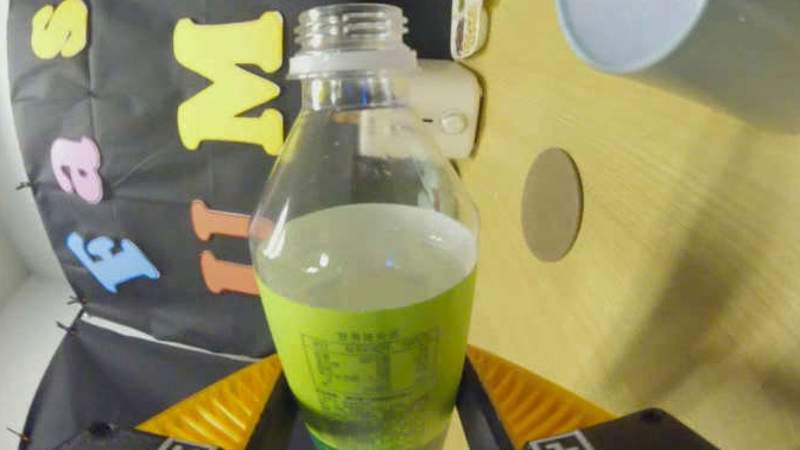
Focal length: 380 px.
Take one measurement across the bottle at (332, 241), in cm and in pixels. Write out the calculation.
Real size ≈ 5.8 cm
Edges: (249, 232), (476, 258)
Size in pixels = √((476 − 249)² + (258 − 232)²) = 228 px
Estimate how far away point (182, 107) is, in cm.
70.3
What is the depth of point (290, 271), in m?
0.09
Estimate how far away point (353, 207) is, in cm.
8.6
